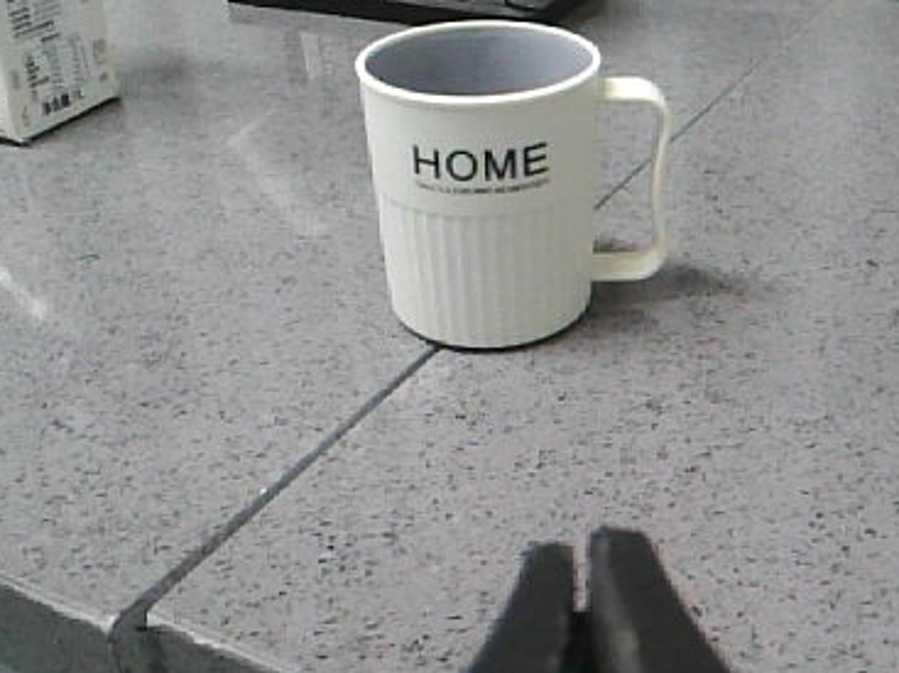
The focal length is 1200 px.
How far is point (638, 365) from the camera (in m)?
0.419
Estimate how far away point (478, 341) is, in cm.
42.3
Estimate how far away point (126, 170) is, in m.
0.570
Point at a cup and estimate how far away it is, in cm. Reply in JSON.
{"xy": [481, 108], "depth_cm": 37.5}
